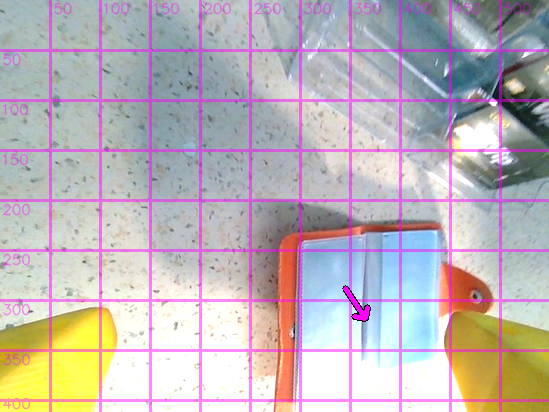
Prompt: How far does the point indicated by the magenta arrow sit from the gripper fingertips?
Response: 133 mm

